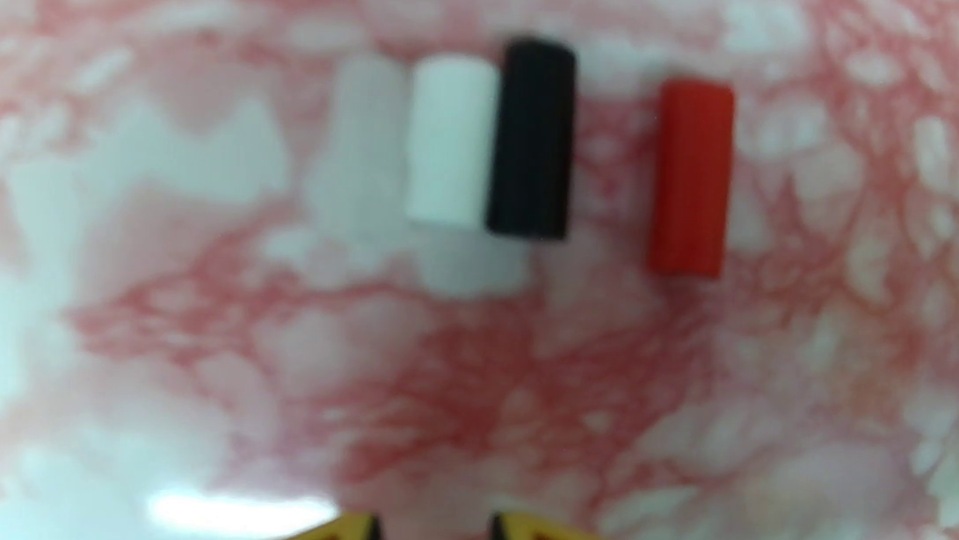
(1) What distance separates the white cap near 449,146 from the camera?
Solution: 10.6 centimeters.
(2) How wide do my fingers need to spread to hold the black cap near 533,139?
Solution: The black cap near 533,139: about 1.5 centimeters.
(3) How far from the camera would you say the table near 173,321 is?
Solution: Around 12.1 centimeters.
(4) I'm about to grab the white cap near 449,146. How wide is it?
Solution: I'd say 1.6 centimeters.
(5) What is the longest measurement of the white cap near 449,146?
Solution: That's around 3.2 centimeters.
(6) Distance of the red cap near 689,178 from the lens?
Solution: It's about 10.3 centimeters away.
